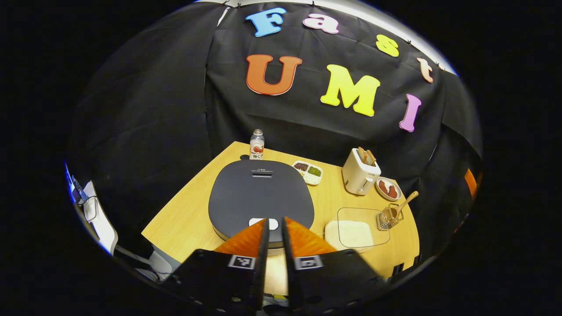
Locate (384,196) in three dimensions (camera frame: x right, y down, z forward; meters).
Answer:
(0.531, 0.210, 0.546)

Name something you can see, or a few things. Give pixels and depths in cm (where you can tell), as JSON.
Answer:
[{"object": "wooden spoon", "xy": [408, 200]}, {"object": "small bottle", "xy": [257, 145], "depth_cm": 55.5}, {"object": "wooden table", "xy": [184, 219], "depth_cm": 32.1}, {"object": "chopstick holder", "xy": [388, 217], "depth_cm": 35.5}, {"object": "white toaster", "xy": [360, 175], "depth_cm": 50.8}, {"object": "dark grey rice cooker", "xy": [261, 193], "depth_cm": 26.2}]

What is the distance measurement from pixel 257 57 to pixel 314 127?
21.92 inches

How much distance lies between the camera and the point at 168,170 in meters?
0.679

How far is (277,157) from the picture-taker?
2.436 feet

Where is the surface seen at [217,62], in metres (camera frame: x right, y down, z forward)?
(-0.357, -0.632, 0.552)

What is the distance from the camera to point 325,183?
60.3 centimetres

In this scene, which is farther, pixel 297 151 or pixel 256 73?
pixel 297 151

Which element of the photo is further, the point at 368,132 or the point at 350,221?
the point at 368,132

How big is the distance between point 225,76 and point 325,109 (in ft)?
1.966

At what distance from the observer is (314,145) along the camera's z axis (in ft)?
2.674

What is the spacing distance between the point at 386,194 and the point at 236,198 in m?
0.703

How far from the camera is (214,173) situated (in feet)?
1.776

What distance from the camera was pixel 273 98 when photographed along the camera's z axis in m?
0.687

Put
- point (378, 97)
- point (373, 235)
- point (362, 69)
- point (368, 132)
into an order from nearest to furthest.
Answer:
1. point (373, 235)
2. point (362, 69)
3. point (378, 97)
4. point (368, 132)

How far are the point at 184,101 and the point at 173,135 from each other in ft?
0.758

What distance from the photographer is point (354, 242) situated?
326mm

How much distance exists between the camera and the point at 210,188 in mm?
465
